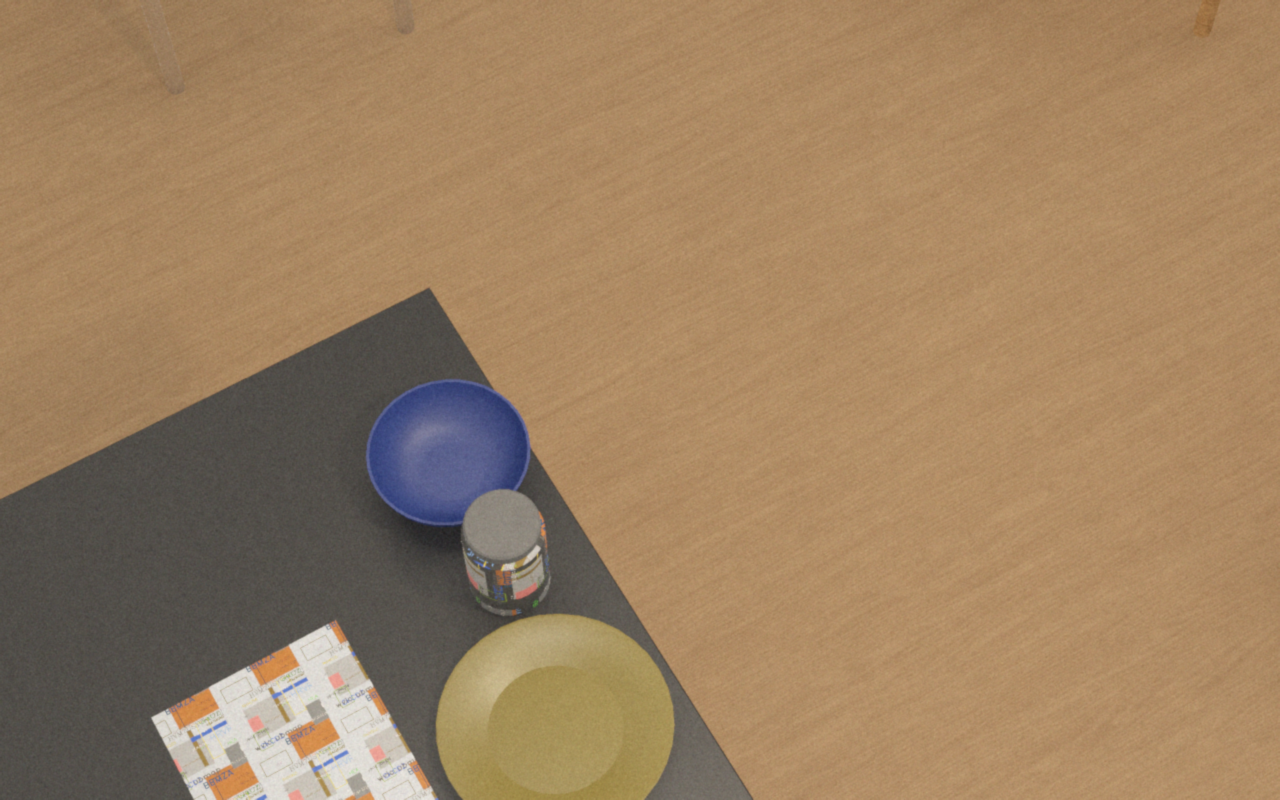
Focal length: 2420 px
1. nearer the camera? point column 885, row 704 or the plate at column 555, row 714
Format: JSON
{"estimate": "plate at column 555, row 714"}
2. is point column 506, row 403 closer than 3.4 m to the camera
Format: JSON
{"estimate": true}
3. Where along the depth axis is the bowl at column 446, row 450, counting from the camera (m)? Format: JSON
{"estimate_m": 2.60}
